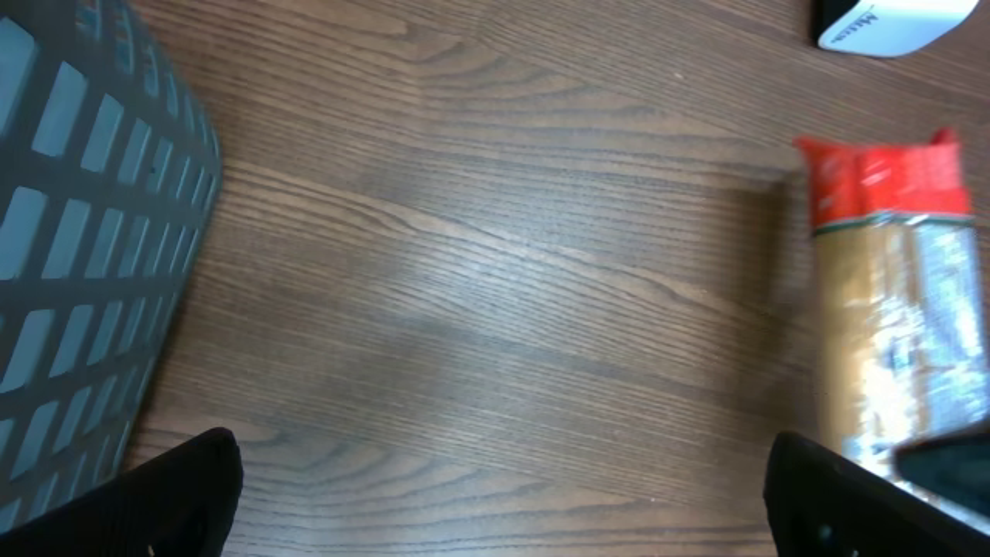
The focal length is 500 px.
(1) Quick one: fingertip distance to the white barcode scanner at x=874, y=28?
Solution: I'd put it at 44.8 cm.
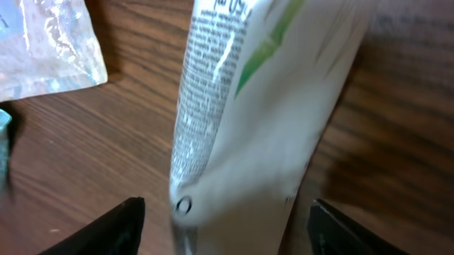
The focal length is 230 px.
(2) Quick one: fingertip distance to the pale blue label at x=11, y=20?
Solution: I'd put it at 15.4 cm.
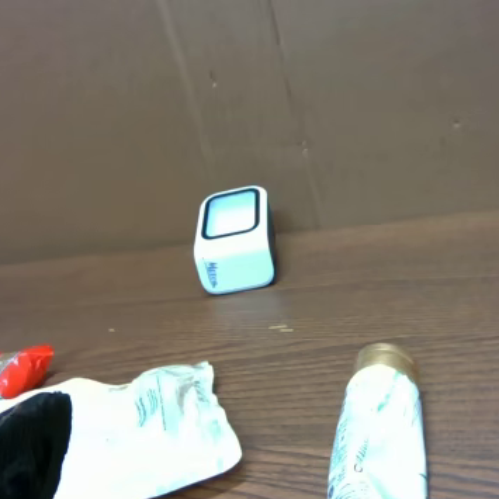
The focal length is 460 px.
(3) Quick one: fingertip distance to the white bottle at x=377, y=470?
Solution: I'd put it at 17.4 cm.
